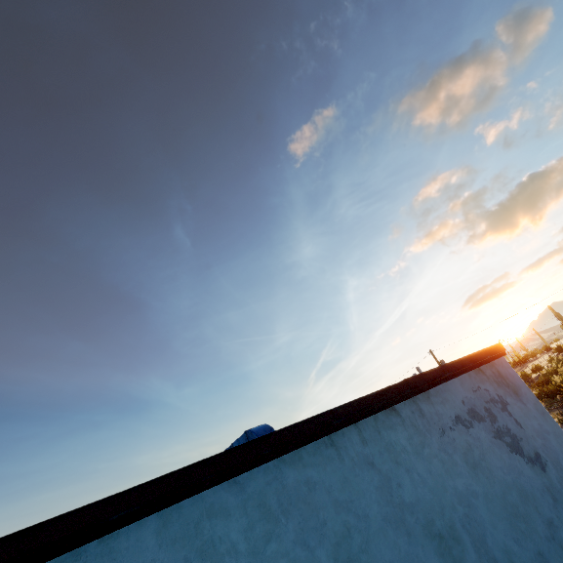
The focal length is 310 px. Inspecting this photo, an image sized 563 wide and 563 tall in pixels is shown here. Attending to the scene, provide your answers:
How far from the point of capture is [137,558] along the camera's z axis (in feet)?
8.26

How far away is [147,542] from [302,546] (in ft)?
4.82

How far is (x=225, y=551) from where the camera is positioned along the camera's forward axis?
109 inches

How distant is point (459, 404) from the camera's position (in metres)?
5.08

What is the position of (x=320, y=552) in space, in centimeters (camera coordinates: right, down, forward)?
(39, 272, 304)

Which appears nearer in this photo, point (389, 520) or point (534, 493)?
point (389, 520)

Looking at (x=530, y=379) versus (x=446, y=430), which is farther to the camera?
(x=530, y=379)

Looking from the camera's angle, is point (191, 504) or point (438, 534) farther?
point (438, 534)

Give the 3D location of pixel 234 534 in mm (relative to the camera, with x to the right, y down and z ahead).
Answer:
(-441, 2399, 2871)

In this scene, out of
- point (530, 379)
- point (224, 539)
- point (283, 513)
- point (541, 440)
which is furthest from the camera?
point (530, 379)

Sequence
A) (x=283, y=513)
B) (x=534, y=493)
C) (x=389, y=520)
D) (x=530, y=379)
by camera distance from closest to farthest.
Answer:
(x=283, y=513), (x=389, y=520), (x=534, y=493), (x=530, y=379)

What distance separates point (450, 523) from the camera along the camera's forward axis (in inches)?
148

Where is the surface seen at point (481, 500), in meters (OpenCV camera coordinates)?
(2.67, 2.95, 4.13)

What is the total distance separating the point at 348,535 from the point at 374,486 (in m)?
0.63

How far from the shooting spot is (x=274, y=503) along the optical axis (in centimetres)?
316

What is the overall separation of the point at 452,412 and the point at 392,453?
59.9 inches

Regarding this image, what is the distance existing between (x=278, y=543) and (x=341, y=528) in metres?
0.73

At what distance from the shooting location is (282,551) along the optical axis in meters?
2.93

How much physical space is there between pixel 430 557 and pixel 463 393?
2.62 m

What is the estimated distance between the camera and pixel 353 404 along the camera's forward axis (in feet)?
13.7

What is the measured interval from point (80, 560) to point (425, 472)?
12.7 ft

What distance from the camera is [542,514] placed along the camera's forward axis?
436 cm

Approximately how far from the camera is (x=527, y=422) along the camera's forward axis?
5459 millimetres
